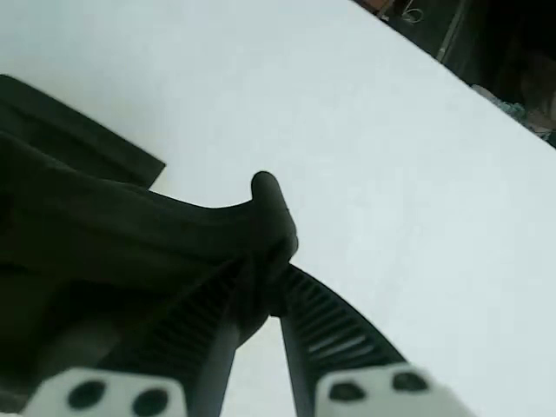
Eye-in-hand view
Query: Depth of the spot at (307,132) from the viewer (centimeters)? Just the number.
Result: 28.5
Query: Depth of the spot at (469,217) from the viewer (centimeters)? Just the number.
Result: 31.4
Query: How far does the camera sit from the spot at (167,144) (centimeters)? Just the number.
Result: 25.4
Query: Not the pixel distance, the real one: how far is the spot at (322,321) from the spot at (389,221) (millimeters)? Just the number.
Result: 203
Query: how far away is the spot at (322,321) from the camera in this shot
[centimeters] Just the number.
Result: 10.1
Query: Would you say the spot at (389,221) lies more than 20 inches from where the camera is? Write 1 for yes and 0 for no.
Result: 0
